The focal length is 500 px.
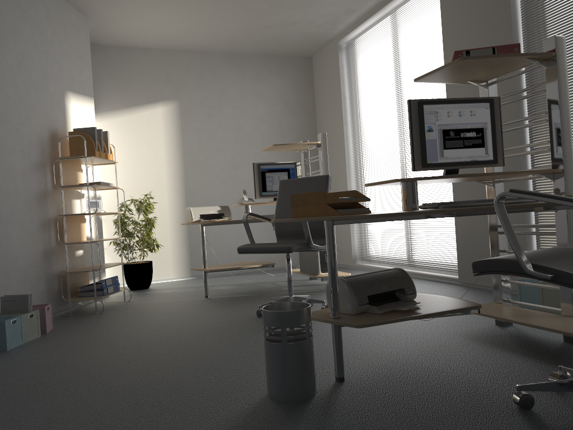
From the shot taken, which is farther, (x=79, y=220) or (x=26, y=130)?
(x=79, y=220)

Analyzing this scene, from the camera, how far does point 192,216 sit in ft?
16.0

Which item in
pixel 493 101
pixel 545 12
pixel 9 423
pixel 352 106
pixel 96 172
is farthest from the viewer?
pixel 352 106

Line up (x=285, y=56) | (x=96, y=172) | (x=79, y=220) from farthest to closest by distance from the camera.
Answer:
(x=285, y=56) → (x=96, y=172) → (x=79, y=220)

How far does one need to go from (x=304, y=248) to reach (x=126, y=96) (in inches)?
150

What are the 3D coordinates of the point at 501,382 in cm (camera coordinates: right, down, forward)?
(89, 69, 205)

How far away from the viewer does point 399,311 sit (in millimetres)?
2256

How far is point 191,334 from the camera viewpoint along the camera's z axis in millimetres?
3294

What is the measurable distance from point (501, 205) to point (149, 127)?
5.37 metres

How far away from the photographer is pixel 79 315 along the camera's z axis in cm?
430

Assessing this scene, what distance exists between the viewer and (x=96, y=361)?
2.79 m

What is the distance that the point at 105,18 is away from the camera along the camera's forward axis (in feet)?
17.5

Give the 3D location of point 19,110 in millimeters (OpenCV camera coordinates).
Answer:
(-2174, -849, 4038)

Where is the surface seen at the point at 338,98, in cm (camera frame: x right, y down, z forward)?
(68, -152, 649)

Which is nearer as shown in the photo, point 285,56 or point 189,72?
point 189,72

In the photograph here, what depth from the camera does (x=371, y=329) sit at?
3099 mm

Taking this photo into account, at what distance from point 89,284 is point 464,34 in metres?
4.15

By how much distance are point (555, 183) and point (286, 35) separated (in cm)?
445

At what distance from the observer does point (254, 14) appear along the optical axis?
217 inches

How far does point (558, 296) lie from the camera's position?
10.4 ft

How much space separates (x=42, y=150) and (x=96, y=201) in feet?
2.12

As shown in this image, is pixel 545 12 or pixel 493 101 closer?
pixel 493 101

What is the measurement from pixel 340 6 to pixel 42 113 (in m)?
3.27
